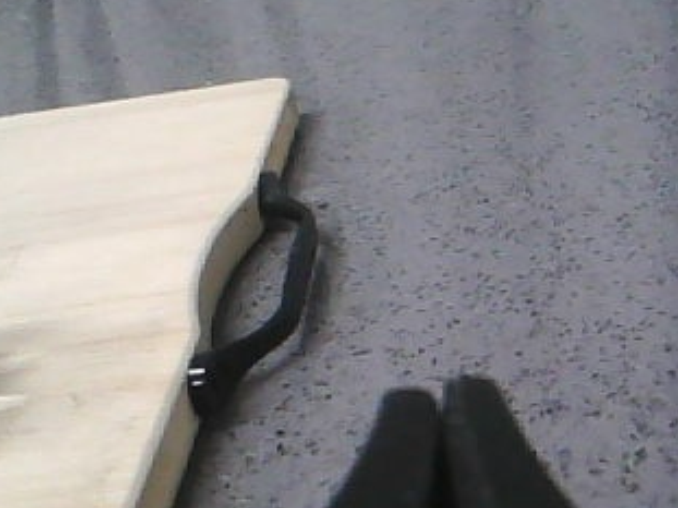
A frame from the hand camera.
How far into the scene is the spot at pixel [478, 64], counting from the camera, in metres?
0.45

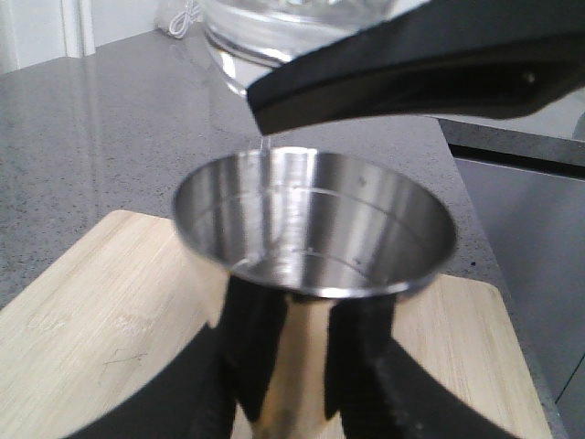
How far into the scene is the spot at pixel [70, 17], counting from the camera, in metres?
0.75

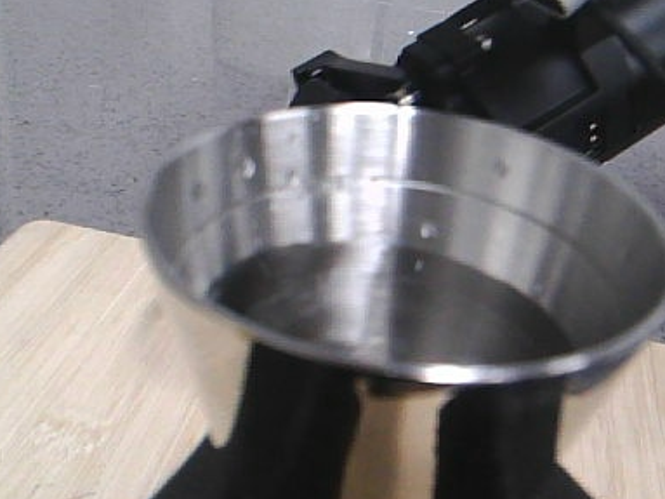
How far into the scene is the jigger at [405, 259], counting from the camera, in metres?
0.10

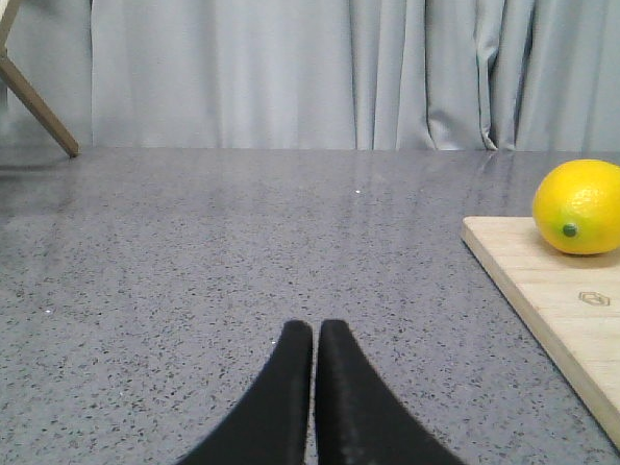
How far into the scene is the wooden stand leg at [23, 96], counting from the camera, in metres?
0.56

